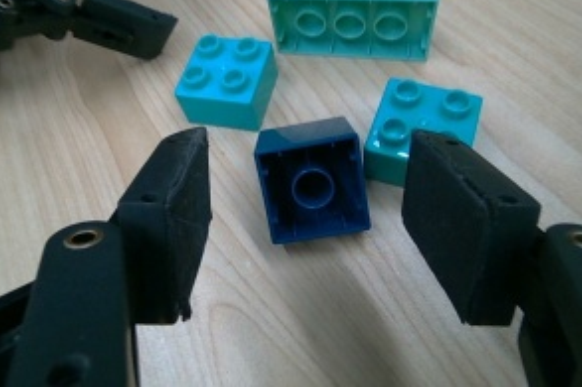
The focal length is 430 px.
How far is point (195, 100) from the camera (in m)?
0.165
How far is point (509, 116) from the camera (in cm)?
15.8
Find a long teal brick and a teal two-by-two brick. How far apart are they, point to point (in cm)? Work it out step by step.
Long teal brick: at (354, 18), depth ≈ 17.4 cm
Teal two-by-two brick: at (227, 82), depth ≈ 16.2 cm
Difference across the image ≈ 5.7 cm
Depth difference = 17.4 − 16.2 = 1.2 cm
Distance = √(difference across the image² + depth difference²) = √(5.7² + 1.2²) = 5.8 cm
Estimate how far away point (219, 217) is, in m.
0.155
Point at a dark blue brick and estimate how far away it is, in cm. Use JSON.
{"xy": [312, 191], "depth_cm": 13.8}
